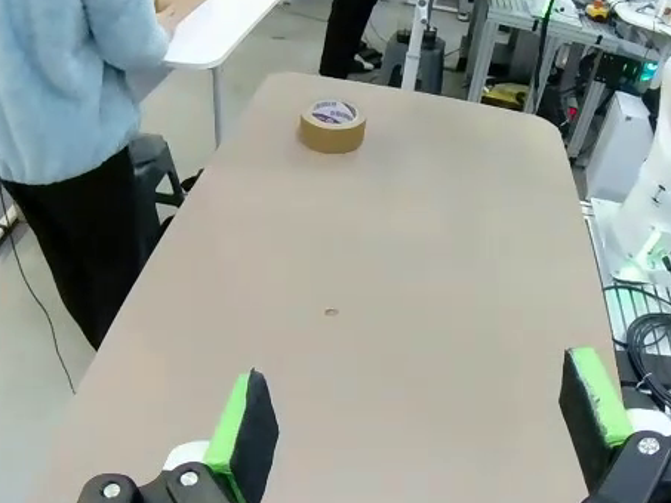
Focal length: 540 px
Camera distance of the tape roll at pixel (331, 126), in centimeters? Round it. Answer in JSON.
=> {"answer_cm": 83}
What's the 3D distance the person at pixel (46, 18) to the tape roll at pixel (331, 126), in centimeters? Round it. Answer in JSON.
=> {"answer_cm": 47}
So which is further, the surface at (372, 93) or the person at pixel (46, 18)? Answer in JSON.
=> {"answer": "surface at (372, 93)"}
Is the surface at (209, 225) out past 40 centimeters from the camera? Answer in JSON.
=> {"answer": true}
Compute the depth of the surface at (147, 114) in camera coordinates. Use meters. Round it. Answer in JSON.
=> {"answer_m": 2.61}
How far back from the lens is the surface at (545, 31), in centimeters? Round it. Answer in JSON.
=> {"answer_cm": 207}
